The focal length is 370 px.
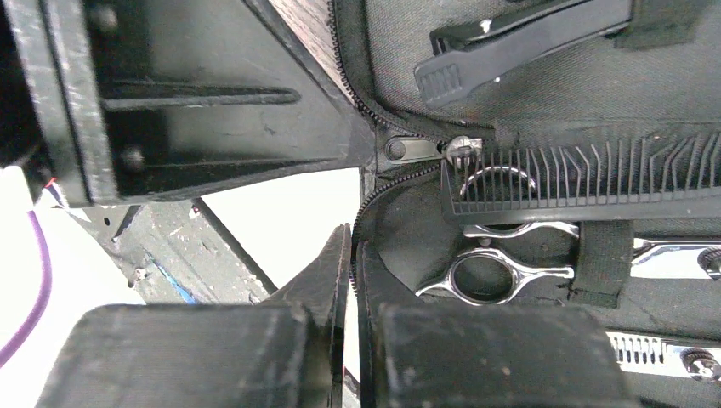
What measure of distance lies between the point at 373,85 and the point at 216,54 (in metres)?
0.065

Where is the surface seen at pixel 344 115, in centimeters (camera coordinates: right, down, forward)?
(-0.6, -2.8, 11.5)

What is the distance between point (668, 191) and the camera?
11.2 cm

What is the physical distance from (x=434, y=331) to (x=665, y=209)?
118 millimetres

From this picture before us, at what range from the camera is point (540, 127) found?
0.127m

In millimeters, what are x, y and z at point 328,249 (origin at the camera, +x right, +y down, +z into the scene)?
(-12, 15, 128)

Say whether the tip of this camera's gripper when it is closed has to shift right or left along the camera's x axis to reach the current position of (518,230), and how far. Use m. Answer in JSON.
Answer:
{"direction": "right", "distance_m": 0.060}

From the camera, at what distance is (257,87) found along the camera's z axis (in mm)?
99

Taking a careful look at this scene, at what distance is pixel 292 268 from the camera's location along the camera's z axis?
19.9 cm

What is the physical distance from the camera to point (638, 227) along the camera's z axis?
125 millimetres

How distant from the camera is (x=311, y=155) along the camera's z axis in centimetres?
11.6

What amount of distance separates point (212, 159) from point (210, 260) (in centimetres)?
14.2

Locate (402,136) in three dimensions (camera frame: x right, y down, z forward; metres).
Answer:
(0.015, -0.026, 0.139)

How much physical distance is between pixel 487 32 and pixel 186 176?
95 millimetres

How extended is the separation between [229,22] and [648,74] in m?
0.123

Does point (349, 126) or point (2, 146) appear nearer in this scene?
point (2, 146)

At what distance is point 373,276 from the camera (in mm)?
100

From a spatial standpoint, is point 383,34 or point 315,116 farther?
point 383,34

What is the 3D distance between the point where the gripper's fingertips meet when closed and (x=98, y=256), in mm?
230

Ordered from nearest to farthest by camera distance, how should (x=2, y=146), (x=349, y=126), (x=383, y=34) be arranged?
(x=2, y=146) < (x=349, y=126) < (x=383, y=34)

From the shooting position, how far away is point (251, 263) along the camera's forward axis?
0.214 metres

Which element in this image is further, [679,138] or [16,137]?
[679,138]

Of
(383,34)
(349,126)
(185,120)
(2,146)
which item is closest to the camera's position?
(2,146)

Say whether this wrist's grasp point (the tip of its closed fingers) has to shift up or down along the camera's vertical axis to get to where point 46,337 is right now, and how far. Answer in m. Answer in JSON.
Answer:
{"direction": "down", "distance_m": 0.094}

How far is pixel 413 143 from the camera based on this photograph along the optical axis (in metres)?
0.139

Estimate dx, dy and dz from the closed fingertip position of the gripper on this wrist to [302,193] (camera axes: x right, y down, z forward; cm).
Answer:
(-2.7, -2.3, 3.3)

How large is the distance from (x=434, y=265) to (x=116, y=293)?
25.4cm
